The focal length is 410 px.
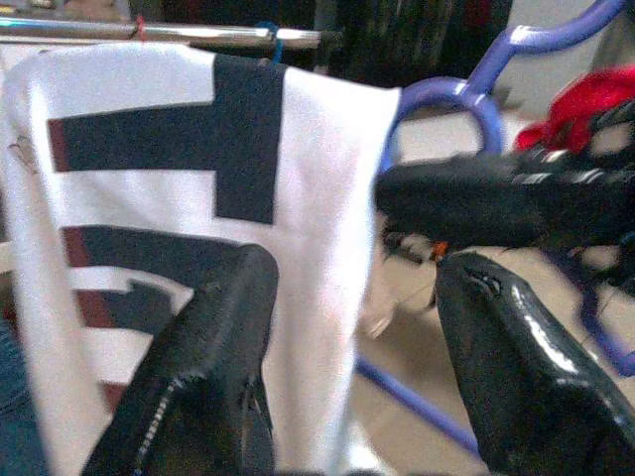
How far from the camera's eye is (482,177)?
0.12m

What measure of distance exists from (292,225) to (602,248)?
0.11 meters

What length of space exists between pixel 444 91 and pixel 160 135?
0.12 m

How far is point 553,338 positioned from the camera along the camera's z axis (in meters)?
0.06

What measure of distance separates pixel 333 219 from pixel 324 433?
0.258ft

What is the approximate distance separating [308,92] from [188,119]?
5.3 cm

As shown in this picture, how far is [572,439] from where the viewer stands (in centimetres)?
5.7

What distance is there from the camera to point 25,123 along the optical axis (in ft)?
0.64

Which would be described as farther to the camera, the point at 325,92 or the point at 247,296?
the point at 325,92

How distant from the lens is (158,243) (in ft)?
0.60

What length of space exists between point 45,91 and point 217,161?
98 millimetres

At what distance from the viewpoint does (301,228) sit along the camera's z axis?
0.498 feet

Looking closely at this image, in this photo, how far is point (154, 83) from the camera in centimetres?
16.6

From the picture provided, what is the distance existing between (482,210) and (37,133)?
0.20 metres

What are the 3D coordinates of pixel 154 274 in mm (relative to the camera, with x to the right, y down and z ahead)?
(-80, 19, 194)

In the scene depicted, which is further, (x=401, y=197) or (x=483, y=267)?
(x=401, y=197)

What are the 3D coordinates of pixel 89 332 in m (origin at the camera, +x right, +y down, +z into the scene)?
(-0.130, 0.055, 0.225)

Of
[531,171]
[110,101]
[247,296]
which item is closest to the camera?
[247,296]

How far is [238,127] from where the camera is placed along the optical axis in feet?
0.52

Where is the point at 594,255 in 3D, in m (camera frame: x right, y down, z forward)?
(0.091, 0.007, 0.132)

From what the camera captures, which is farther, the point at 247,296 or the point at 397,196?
the point at 397,196

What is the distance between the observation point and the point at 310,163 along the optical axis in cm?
14.6

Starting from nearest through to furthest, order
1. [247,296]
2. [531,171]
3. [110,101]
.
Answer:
1. [247,296]
2. [531,171]
3. [110,101]
